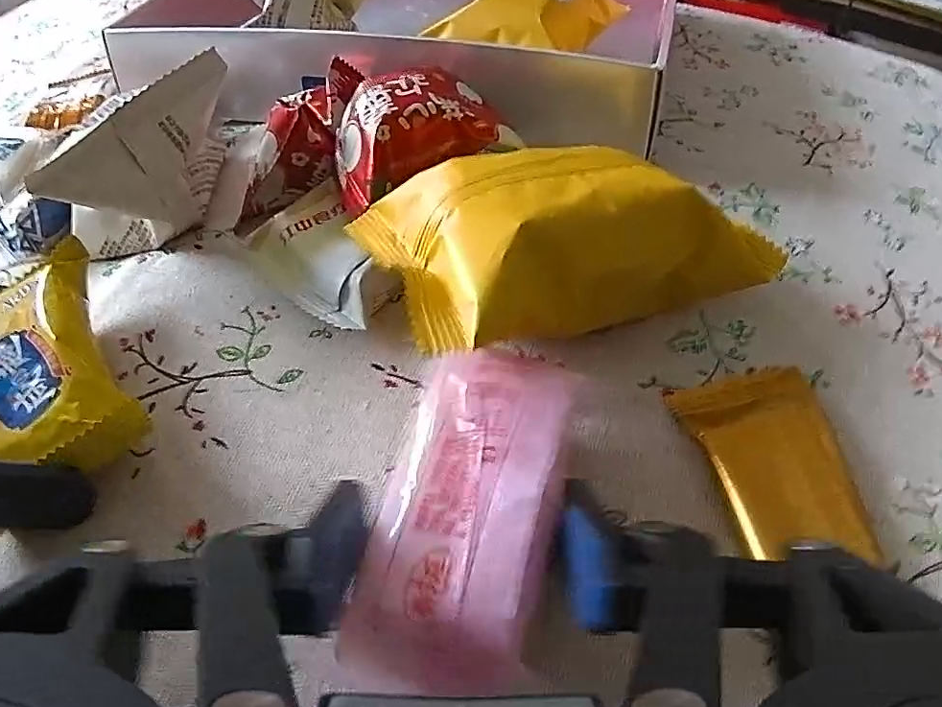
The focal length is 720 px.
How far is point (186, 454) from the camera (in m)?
0.181
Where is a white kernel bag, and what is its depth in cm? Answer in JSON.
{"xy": [148, 153], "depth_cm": 21.1}
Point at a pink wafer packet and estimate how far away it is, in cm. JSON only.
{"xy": [474, 499], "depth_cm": 12.8}
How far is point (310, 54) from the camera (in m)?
0.264
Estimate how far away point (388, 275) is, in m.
0.208
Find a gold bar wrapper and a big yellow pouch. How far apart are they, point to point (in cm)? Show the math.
Gold bar wrapper: at (771, 460), depth ≈ 16.6 cm
Big yellow pouch: at (560, 245), depth ≈ 17.1 cm
Difference across the image ≈ 7.6 cm
Depth difference = 17.1 − 16.6 = 0.5 cm
Straight-line distance = √(difference across the image² + depth difference²) = √(7.6² + 0.5²) = 7.6 cm
